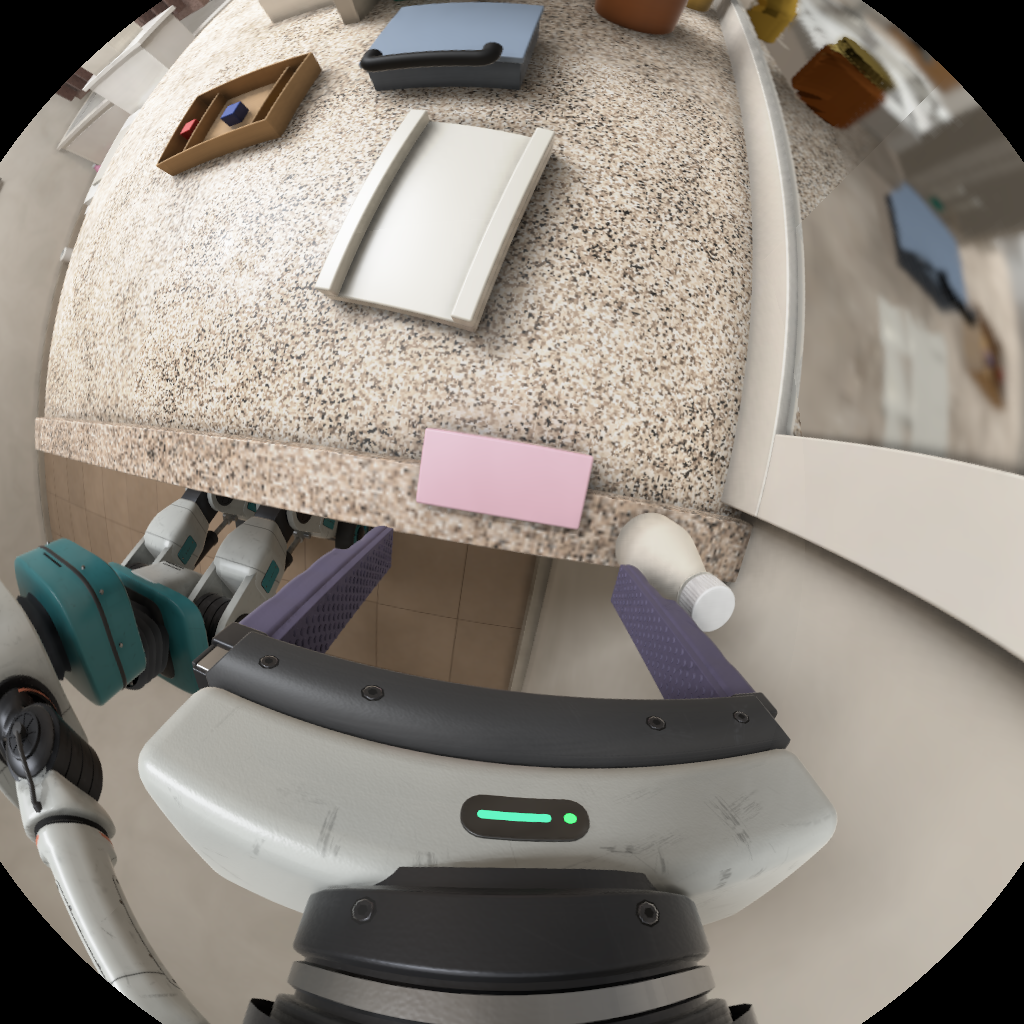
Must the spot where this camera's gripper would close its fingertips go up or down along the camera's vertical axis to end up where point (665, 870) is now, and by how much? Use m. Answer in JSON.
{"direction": "down", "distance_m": 0.020}

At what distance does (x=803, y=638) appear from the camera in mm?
176

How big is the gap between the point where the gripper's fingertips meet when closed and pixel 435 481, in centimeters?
7.5

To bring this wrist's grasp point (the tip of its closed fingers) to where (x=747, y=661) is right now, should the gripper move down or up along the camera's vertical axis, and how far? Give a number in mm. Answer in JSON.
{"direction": "down", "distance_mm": 81}

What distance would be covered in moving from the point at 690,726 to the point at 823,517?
16.7 centimetres

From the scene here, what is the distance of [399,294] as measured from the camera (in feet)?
0.720

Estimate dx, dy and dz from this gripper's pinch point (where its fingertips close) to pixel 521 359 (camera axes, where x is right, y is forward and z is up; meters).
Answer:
(0.010, 0.040, 0.137)

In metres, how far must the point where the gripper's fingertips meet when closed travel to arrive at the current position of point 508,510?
0.048

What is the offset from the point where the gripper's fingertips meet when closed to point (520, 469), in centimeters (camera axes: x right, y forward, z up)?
(0.9, 3.0, 5.8)

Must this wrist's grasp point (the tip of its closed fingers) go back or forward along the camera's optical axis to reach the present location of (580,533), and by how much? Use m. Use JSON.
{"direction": "forward", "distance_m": 0.048}

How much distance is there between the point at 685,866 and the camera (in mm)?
32

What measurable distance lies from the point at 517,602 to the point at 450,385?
109.9 cm

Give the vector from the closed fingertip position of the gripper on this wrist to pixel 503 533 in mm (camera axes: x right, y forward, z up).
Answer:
(-2, 48, 16)

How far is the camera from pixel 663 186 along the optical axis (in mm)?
208

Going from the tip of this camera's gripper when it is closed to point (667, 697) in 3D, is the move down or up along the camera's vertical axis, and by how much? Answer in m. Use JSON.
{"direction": "down", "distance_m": 0.040}

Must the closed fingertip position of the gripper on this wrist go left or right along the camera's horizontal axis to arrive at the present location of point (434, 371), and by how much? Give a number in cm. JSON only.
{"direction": "left", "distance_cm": 5.1}

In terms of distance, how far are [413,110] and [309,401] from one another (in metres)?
0.260

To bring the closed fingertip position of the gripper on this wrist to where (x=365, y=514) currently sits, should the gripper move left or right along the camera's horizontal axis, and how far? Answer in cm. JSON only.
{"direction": "left", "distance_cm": 10.0}

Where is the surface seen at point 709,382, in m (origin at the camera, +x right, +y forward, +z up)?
(0.152, 0.248, 0.100)

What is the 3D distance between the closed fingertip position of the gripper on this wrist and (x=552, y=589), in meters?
0.889
